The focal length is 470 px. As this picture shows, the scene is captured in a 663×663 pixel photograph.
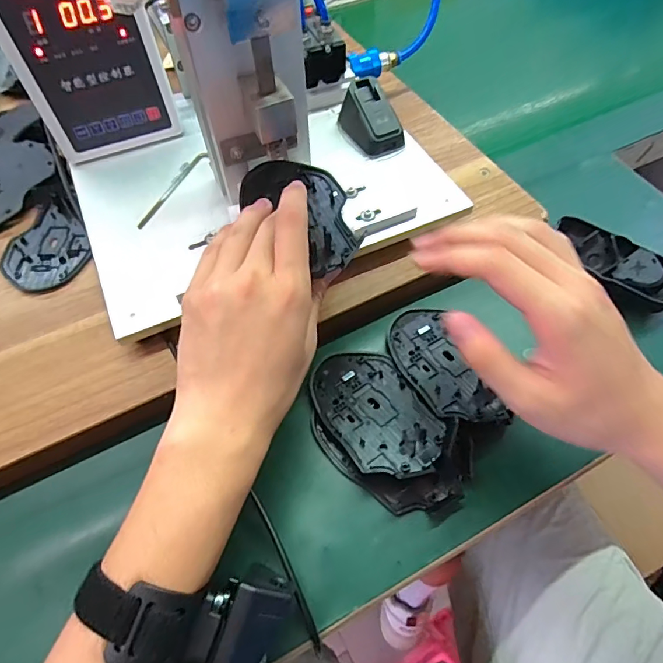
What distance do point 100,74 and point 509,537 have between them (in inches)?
21.67

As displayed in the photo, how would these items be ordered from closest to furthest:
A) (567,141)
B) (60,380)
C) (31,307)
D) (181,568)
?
(181,568)
(60,380)
(31,307)
(567,141)

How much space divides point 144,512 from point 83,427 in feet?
0.380

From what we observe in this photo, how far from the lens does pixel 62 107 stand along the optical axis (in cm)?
39.3

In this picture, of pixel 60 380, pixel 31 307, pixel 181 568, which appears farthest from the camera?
pixel 31 307

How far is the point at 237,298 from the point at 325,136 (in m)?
0.259

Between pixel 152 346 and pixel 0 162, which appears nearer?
pixel 152 346

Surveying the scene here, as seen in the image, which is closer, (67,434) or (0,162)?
(67,434)

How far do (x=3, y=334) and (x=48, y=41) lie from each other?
0.225 meters

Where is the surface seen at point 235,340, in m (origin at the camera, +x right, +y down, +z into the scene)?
(-0.053, 0.005, 0.257)

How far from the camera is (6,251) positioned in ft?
1.334

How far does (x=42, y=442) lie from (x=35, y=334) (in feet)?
0.309

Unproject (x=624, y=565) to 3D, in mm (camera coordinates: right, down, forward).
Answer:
(270, 215, 423)

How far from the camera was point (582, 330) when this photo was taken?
0.224 meters

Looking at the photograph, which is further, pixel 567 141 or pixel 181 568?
pixel 567 141

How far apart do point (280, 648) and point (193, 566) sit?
0.289ft

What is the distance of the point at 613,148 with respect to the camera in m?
0.495

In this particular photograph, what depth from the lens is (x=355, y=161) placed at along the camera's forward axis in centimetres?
42.5

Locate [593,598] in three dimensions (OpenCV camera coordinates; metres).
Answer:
(0.224, 0.228, 0.393)

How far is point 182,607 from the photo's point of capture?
0.227 meters

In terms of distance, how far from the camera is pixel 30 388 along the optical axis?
0.339m

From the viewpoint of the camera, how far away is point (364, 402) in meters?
0.341

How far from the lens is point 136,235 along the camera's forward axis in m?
0.383
